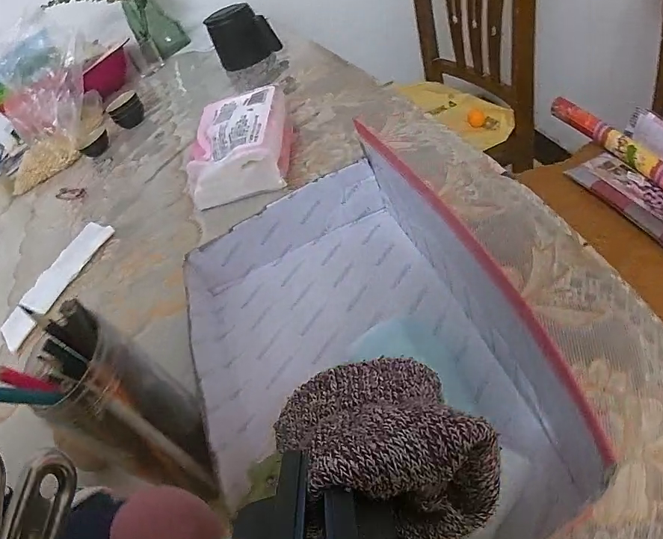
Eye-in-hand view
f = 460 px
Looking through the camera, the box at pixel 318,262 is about 36.1 cm away.
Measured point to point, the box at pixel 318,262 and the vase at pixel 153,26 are 94.5 cm apart.
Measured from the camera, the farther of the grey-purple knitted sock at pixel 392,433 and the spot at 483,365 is the spot at 483,365.
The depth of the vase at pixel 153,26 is 95.8 cm.
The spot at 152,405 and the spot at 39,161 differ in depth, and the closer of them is the spot at 152,405.
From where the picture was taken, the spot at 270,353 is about 31.6 cm away.
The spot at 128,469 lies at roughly 21.6 cm from the camera.
